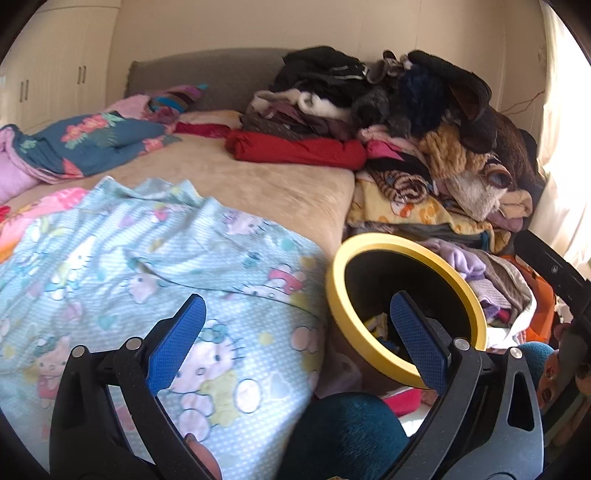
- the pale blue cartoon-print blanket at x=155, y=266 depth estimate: 10.5in.
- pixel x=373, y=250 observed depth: 14.1in.
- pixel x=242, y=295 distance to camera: 10.4in.
